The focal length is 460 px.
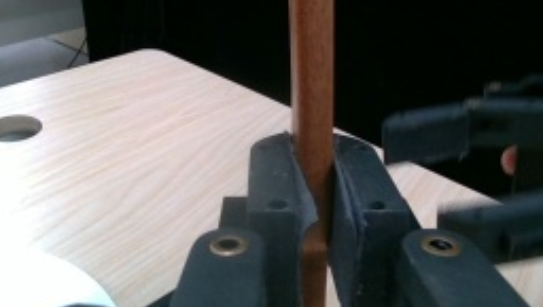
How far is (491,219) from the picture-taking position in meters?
0.146

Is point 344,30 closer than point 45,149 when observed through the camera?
No

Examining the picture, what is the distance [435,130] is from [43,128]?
1.233 ft

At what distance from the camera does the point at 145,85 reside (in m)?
0.548

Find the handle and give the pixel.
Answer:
[308, 102]

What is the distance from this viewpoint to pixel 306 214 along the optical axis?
0.282 ft

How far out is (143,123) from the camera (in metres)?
0.474

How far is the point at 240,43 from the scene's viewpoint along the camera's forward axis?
4.653 ft

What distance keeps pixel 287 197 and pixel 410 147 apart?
0.147 m

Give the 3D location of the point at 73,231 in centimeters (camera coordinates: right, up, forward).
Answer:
(-14.5, -5.7, 33.5)

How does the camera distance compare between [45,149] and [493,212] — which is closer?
[493,212]

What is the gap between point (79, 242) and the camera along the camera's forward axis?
32.7 centimetres

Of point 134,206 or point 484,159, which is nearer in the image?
point 134,206

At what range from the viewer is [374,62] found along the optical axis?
4.048 feet

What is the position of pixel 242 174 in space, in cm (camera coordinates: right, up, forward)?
(-2.6, -1.9, 42.7)

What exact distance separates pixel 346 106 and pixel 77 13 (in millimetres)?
1145

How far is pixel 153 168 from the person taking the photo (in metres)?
0.415

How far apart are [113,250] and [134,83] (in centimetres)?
27.4
